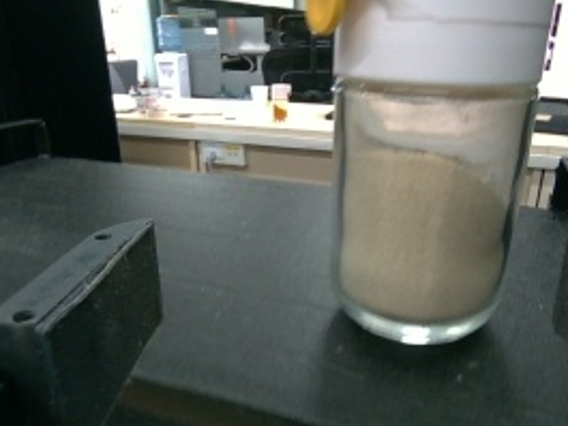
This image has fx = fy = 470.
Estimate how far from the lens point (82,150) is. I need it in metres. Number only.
1.43
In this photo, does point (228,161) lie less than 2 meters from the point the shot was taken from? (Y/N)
Y
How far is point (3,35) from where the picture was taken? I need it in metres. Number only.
1.31
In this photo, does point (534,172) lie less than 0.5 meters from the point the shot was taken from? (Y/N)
N
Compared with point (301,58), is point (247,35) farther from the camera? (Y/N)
Y
